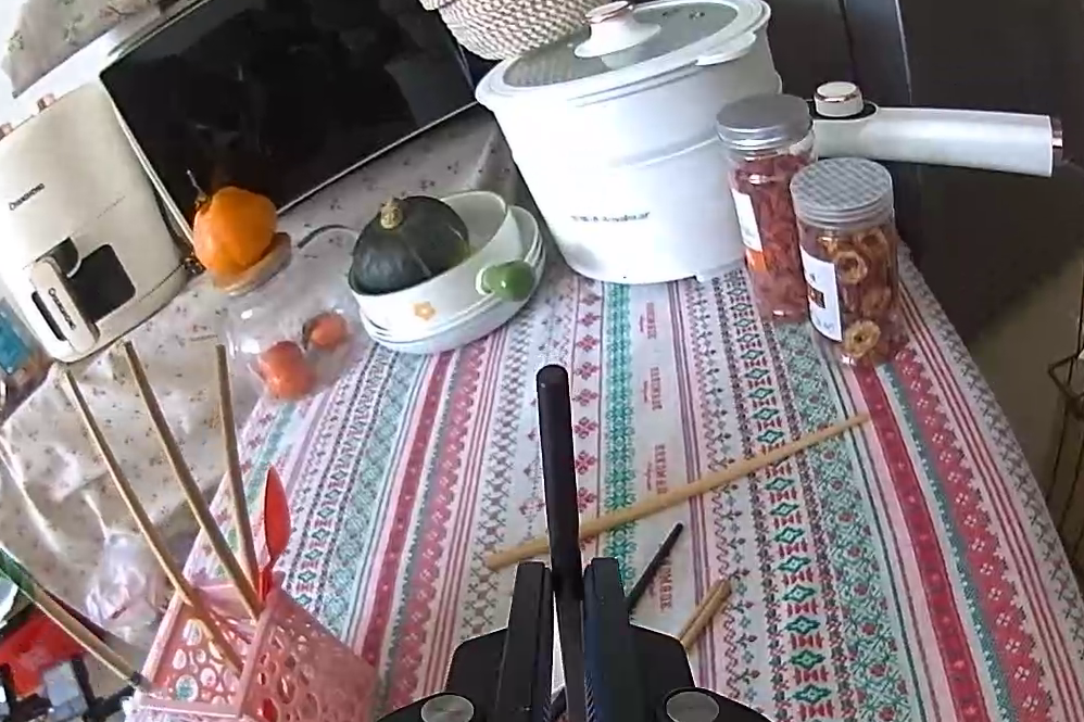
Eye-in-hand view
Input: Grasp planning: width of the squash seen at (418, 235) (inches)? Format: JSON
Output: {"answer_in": 4.0}
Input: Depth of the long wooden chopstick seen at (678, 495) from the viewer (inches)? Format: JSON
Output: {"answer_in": 14.7}
